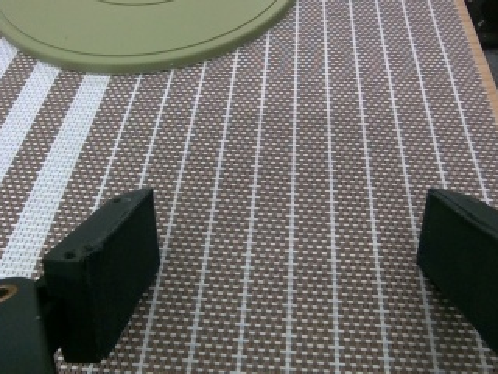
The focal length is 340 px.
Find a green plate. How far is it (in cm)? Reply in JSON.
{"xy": [115, 36], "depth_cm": 14.5}
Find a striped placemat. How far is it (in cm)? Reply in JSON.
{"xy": [290, 141], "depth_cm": 12.4}
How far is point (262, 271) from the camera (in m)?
0.101
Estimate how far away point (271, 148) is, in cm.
12.2
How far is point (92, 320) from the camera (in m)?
0.062
